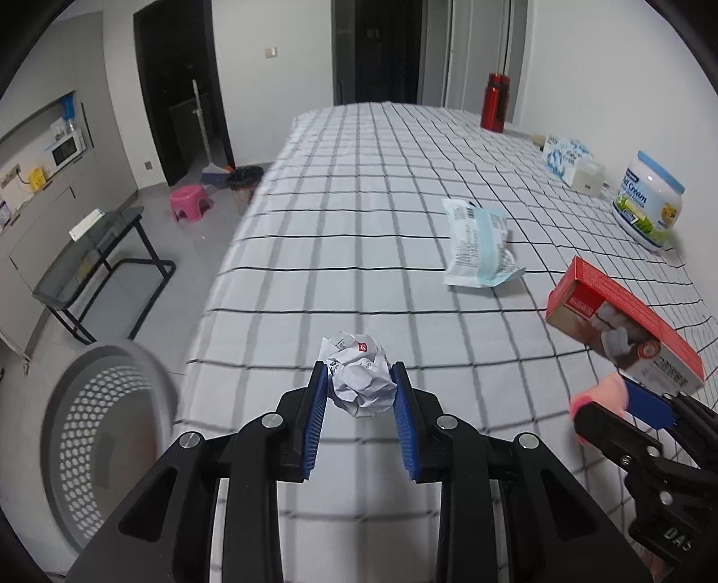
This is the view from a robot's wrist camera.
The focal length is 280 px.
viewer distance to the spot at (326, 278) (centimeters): 22.7
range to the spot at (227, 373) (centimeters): 16.9
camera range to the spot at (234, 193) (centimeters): 151.4
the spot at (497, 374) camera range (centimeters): 17.0
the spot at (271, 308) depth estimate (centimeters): 20.6
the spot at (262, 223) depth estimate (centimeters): 28.2
